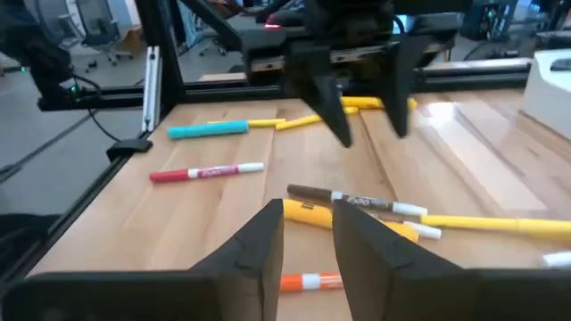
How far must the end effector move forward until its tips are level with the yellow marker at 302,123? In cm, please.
33.8
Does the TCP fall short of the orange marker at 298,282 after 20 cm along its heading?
no
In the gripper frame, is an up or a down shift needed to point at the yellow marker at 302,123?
down
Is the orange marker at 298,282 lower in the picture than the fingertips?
yes
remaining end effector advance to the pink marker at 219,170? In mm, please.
223
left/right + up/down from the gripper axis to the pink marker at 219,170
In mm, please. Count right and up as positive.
(-87, -75)
